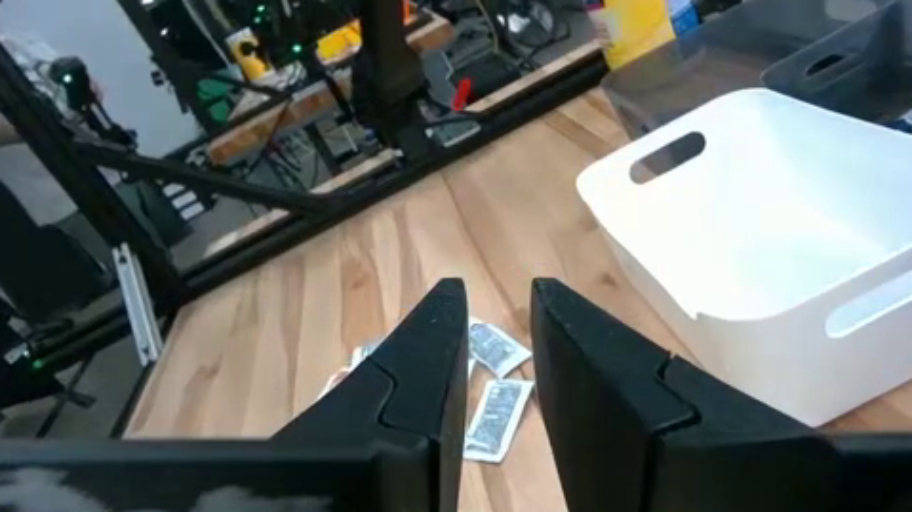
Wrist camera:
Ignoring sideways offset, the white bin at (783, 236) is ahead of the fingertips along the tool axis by 26cm.
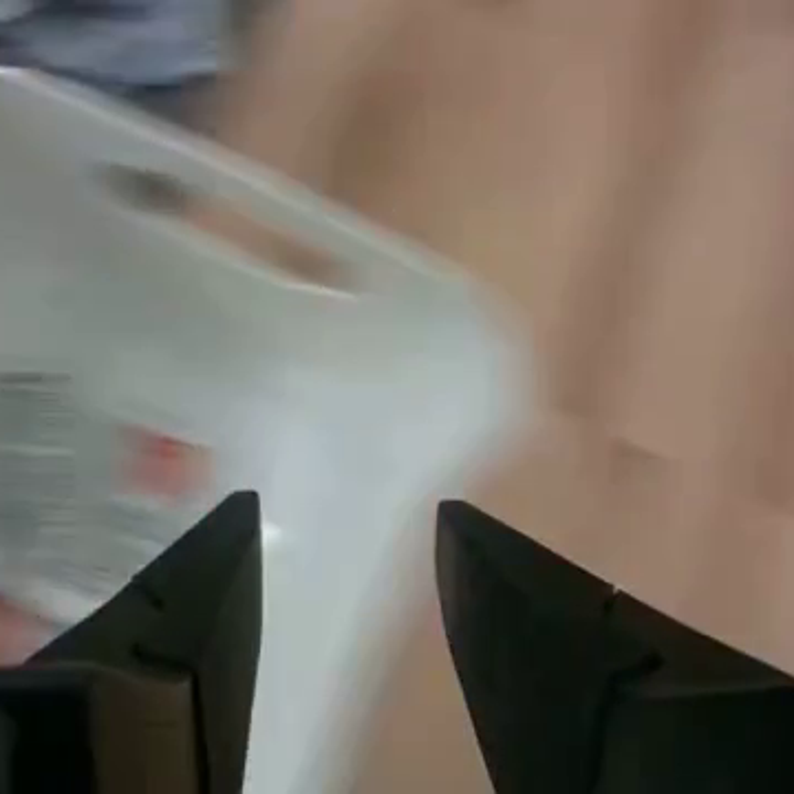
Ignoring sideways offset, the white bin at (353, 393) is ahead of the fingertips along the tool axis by 10cm.
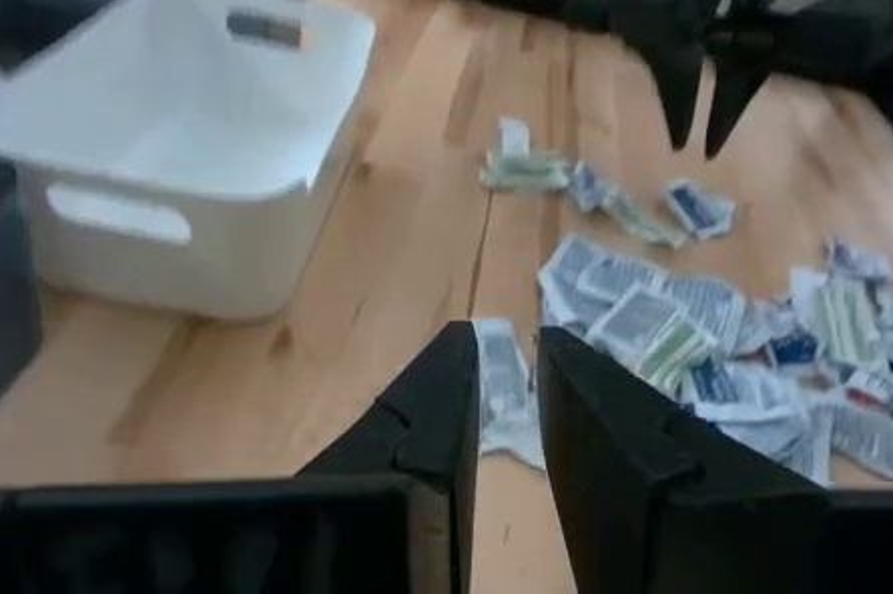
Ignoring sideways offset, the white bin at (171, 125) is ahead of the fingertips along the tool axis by 34cm.
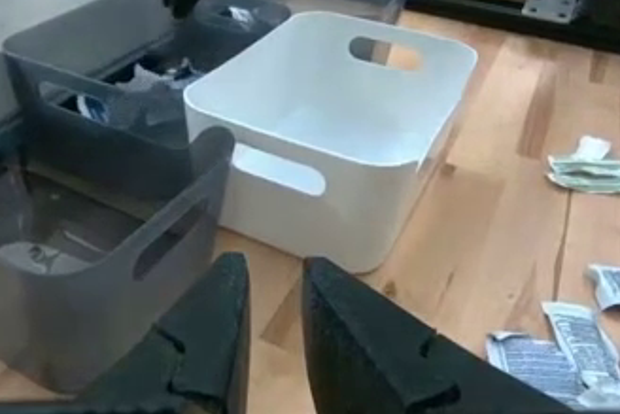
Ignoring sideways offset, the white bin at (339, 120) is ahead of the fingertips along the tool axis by 40cm.
